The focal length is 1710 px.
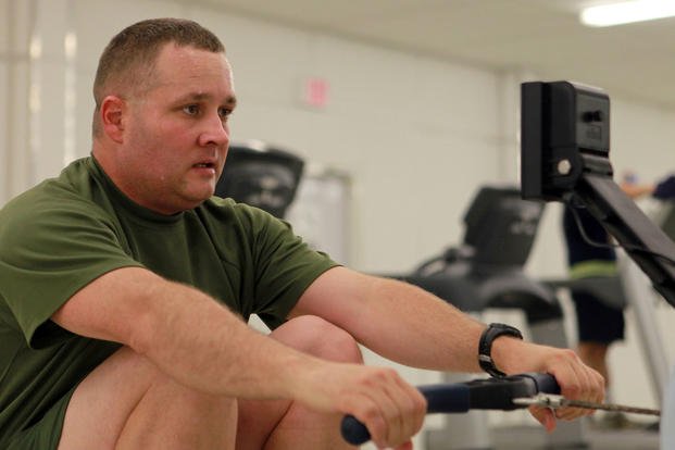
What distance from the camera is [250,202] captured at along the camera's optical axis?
6255 millimetres

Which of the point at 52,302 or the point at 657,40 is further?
the point at 657,40

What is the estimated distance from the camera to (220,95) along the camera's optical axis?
2.70 m

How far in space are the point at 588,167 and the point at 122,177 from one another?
85cm

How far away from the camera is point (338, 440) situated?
8.85 feet

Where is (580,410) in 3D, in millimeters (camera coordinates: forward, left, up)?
(2390, -341, -259)

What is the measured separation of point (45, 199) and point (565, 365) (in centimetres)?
80

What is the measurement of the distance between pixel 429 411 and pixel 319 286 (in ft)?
3.49

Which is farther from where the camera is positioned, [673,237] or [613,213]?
[673,237]

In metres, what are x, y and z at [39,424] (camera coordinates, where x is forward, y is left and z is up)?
(2.57, 0.45, -0.30)

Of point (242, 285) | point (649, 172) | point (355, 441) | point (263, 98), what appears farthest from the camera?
point (649, 172)

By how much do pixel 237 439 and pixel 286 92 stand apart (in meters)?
7.77

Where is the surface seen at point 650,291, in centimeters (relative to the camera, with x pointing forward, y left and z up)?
(786, -144, -31)

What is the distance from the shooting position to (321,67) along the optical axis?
35.6 ft

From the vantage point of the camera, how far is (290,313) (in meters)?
3.02

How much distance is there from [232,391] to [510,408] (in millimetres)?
372

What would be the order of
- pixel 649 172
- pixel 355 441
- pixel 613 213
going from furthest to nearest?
pixel 649 172, pixel 613 213, pixel 355 441

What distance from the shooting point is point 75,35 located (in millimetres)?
8819

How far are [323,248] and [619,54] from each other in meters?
2.68

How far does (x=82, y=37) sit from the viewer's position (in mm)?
8936

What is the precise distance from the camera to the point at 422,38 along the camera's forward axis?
11.2 m

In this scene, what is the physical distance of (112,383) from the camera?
8.24 feet

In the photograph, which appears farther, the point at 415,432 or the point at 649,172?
the point at 649,172
